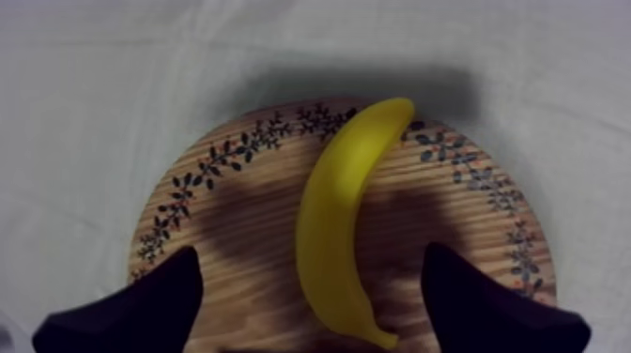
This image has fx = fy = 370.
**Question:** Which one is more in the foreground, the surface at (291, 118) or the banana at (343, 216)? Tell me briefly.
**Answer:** The banana at (343, 216), I think.

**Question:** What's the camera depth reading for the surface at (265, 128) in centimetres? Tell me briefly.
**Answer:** Close to 22.6 centimetres.

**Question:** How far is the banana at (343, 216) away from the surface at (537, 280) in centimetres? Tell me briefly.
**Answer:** I'd say 13.0 centimetres.

